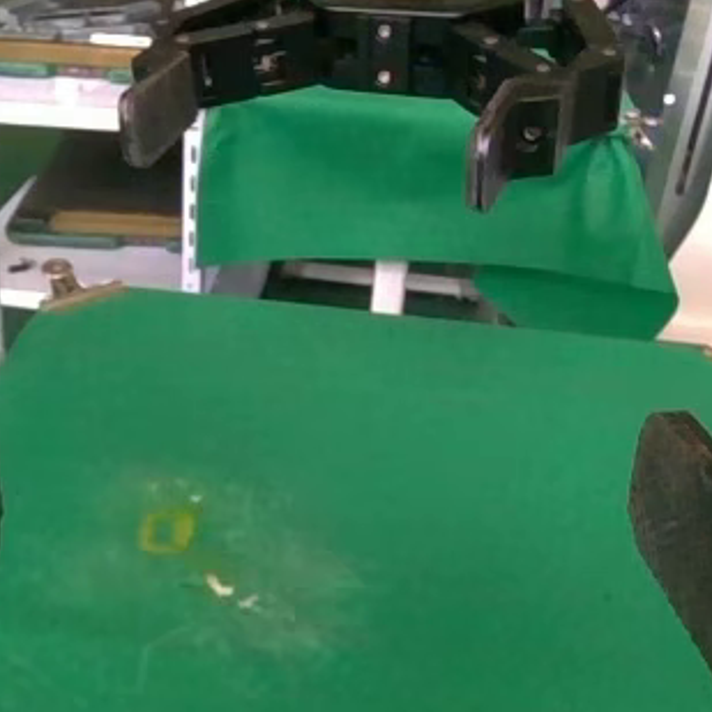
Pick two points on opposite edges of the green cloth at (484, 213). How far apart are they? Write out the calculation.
Real span ≈ 74.6 cm
Edges: (206, 158), (661, 248)
Span in pixels = √((661 - 206)² + (248 - 158)²) = 464 px
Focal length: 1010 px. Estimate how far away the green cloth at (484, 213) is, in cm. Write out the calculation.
Depth = focal length · real span / span in pixels = 1010 · 74.6 / 464 = 162.4 cm
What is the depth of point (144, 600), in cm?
59.7
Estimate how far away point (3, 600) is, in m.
0.588
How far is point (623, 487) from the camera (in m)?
0.719
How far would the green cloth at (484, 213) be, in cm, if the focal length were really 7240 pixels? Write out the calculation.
Depth = focal length · real span / span in pixels = 7240 · 74.6 / 464 = 1164.0 cm
